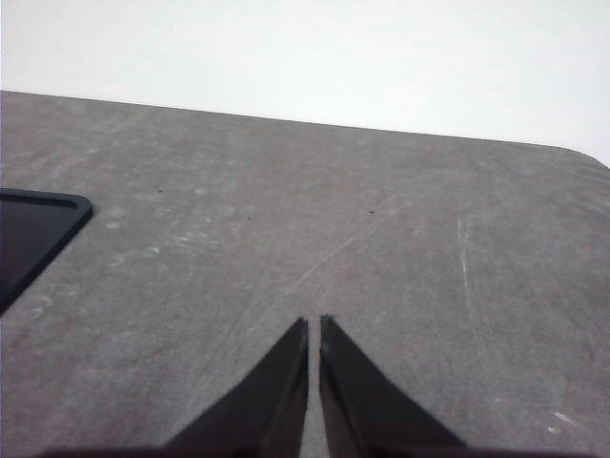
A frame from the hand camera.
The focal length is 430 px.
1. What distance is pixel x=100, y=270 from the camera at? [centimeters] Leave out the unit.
33.6
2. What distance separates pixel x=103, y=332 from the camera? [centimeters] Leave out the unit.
28.3
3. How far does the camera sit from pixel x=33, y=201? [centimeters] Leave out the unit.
40.6
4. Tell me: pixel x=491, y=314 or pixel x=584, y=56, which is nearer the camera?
pixel x=491, y=314
